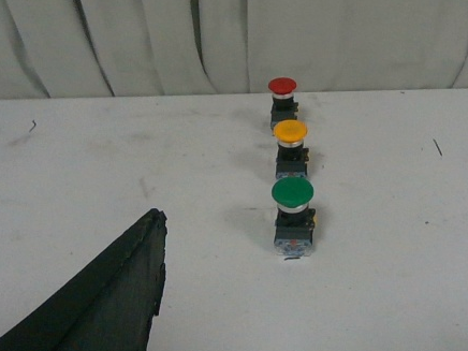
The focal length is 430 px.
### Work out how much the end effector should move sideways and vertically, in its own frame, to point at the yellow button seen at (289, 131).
The gripper should go 0.8 cm left and 18.3 cm down.

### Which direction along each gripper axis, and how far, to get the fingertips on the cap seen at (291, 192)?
In the end effector's own frame, reaching the cap seen at (291, 192) takes a move of 0.6 cm left, 18.5 cm down and 22.4 cm forward.

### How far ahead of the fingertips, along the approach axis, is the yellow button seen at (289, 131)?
Estimated 32.4 cm.

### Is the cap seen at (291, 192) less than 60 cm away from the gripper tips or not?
yes

